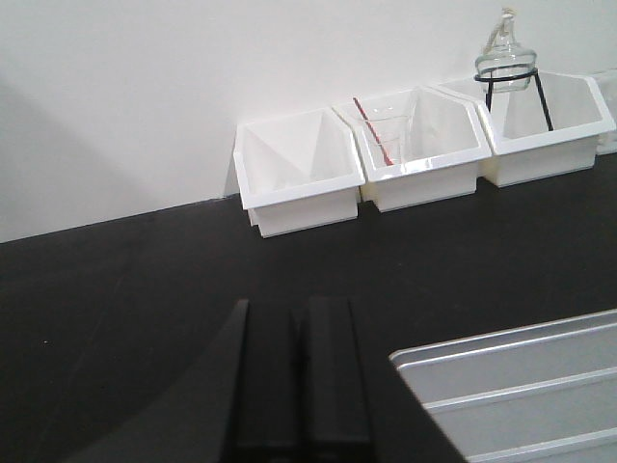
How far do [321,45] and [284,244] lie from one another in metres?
0.331

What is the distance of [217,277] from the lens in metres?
0.550

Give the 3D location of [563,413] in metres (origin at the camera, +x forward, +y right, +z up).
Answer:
(0.297, 0.163, -0.125)

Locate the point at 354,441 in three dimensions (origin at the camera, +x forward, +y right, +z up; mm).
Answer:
(68, 8, -32)

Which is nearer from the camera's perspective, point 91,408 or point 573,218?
point 91,408

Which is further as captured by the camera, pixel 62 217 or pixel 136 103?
pixel 62 217

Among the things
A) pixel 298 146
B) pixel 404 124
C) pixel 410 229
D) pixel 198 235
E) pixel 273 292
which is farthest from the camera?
pixel 298 146

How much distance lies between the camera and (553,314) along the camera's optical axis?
1.260 feet

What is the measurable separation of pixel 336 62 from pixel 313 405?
721 mm

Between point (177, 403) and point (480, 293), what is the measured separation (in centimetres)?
39.9

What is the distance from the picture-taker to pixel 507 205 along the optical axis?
573mm

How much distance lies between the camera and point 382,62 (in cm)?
75.1

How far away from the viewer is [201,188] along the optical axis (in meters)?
0.798

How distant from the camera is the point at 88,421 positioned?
1.225 feet

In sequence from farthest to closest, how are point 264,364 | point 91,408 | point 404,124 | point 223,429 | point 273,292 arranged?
1. point 404,124
2. point 273,292
3. point 91,408
4. point 264,364
5. point 223,429

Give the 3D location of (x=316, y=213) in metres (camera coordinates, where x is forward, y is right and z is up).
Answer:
(0.610, 0.022, -0.003)

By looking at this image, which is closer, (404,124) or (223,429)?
(223,429)

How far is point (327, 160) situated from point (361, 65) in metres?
0.159

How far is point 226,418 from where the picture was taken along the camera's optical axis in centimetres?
6.8

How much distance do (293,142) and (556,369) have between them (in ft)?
1.739

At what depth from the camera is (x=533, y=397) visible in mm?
312

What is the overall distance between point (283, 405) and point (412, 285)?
0.397 m

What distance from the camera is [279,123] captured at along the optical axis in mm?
762
